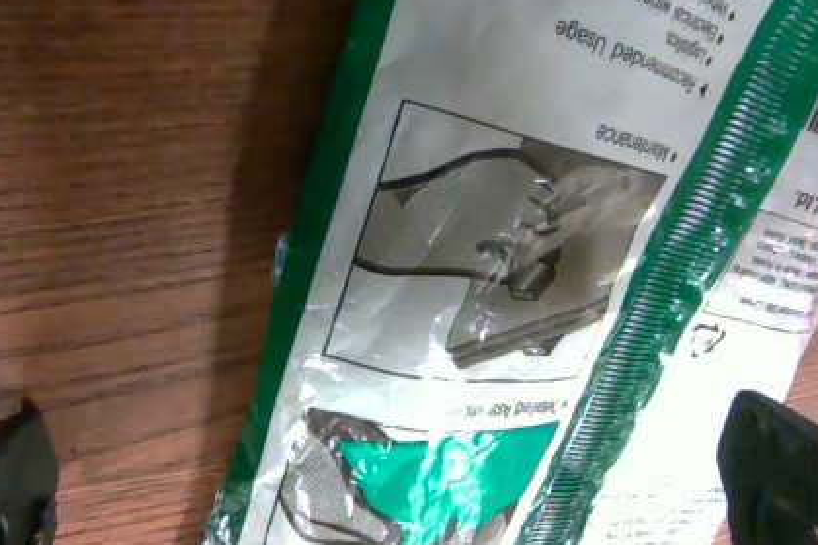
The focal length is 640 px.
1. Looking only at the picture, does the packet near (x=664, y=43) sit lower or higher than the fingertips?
higher
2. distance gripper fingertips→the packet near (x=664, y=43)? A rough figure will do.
7 centimeters
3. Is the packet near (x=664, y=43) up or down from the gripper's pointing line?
up
